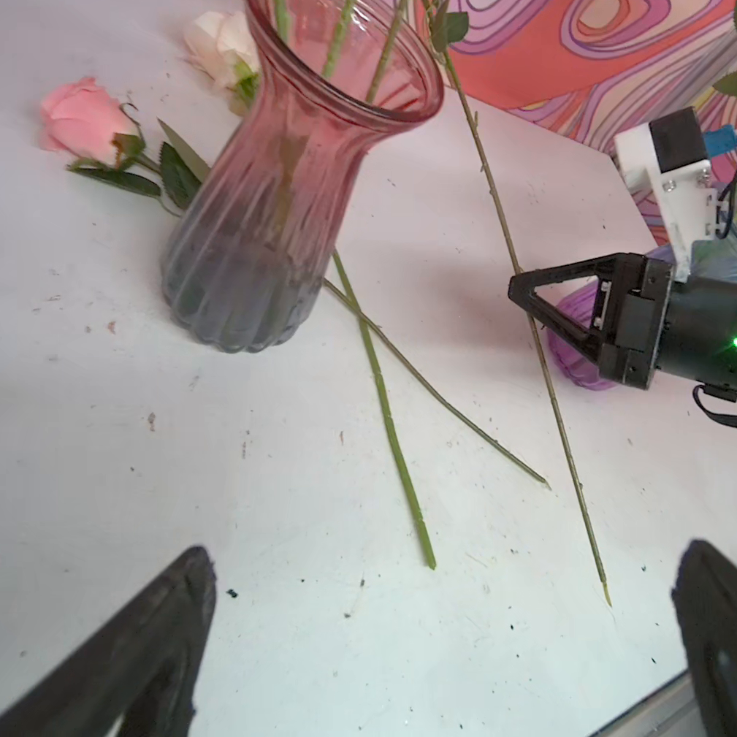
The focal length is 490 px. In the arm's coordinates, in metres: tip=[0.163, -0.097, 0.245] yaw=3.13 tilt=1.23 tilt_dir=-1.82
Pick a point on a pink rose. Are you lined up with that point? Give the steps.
Pink rose: at (84, 117)
Spot straight below the gripper: (176, 677)
Offset right in the image ≈ -0.154 m
Offset up in the image ≈ 0.279 m
Image right, in the arm's axes = (cos(yaw), sin(yaw)) = (cos(3.13), sin(3.13)) = (-1.000, 0.012)
Image up, in the arm's axes = (-sin(yaw), cos(yaw)) = (-0.012, -1.000)
Move = offset right × image right + offset up × image up = -0.154 × (-1.000, 0.012) + 0.279 × (-0.012, -1.000) = (0.151, -0.281) m
New position = tip + move = (0.163, -0.097) + (0.151, -0.281) = (0.314, -0.378) m
Length of the move = √(0.151² + (-0.281)²) = 0.319 m
Lined up (within 0.02 m)? 0.319 ≥ 0.02, so no
